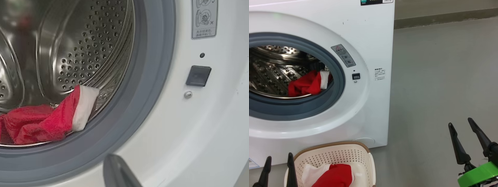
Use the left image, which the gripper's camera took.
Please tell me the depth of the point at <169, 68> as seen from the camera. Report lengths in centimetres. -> Approximately 35.2 cm.
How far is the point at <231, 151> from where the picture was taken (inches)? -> I'd estimate 15.6 in.
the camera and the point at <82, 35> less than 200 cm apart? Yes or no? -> yes
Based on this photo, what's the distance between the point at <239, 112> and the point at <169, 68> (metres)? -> About 0.095 m.
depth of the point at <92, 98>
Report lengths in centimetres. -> Its depth is about 42.1 cm.
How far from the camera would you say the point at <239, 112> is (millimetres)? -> Around 374 mm.
